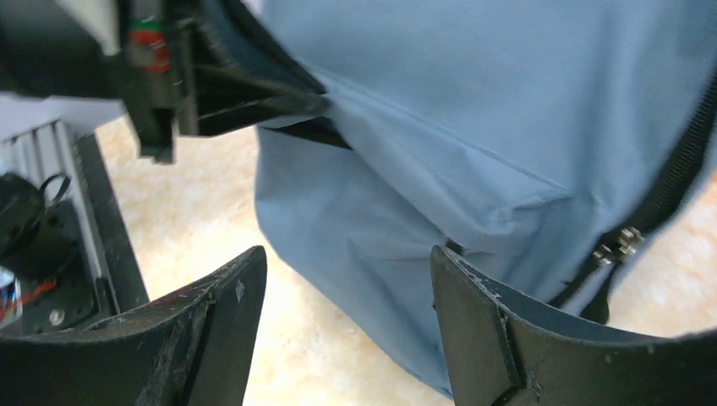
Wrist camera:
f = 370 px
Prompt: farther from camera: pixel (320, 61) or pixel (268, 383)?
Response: pixel (268, 383)

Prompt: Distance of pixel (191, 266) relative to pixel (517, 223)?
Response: 0.379 metres

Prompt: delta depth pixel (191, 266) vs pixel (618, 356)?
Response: 0.389 metres

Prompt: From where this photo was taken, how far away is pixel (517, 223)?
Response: 0.187 metres

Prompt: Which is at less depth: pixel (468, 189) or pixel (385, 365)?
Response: pixel (468, 189)

